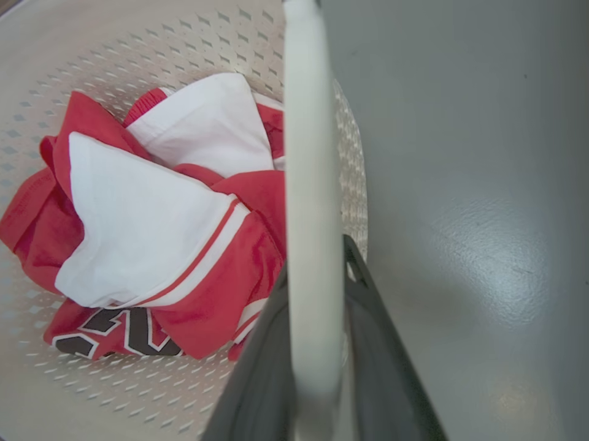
How far from the camera would you say point (181, 418) is, in mm? roughly 178 millimeters
Is point (186, 356) less than 300 millimeters from the camera? yes
I'd like the distance from the camera to point (504, 359). (Unit: mm) roughly 190 millimeters
At what distance from the camera does point (191, 326) appear, in mm? roughly 196 millimeters
how far point (441, 158) from point (504, 359)
(Unit: mm) roughly 143 millimeters
What depth would a depth sensor at the camera report for point (18, 152), in mm? roughly 211 millimeters
